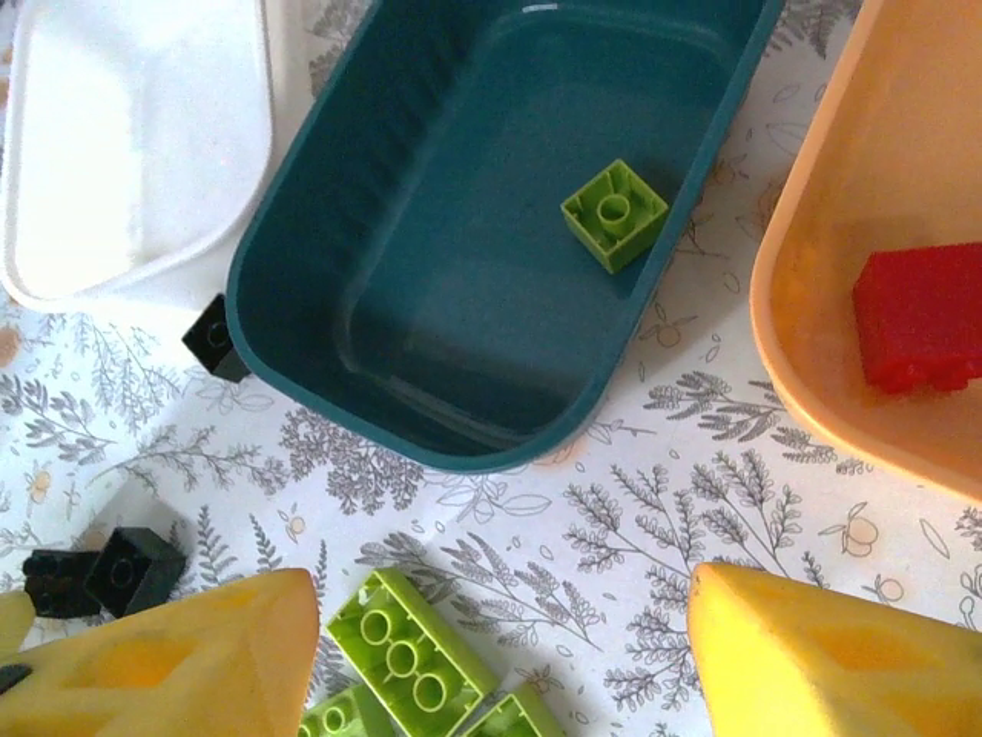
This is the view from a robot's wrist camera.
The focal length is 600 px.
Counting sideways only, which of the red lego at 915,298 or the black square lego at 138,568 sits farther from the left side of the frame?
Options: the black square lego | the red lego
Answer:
the red lego
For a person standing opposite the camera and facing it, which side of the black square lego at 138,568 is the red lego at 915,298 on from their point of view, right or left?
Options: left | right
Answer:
left
